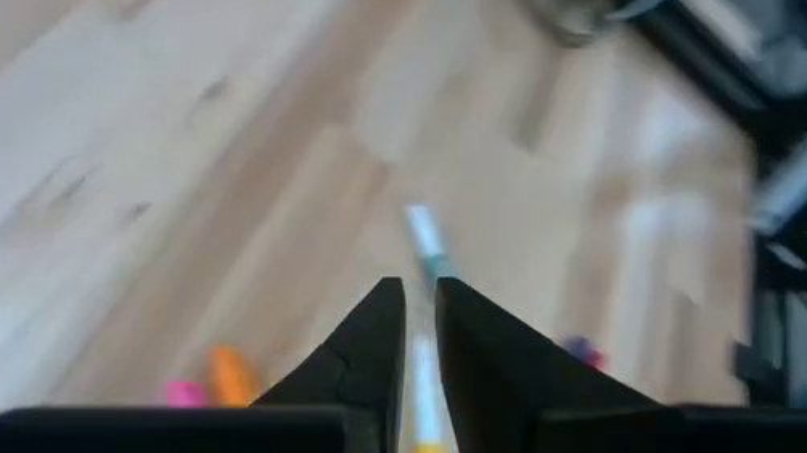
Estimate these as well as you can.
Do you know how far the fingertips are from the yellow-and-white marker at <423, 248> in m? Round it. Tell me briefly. Something like 0.18 metres.
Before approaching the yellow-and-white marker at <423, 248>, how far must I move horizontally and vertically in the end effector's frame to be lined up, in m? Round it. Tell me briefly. Move 0.02 metres to the right and 0.06 metres down.
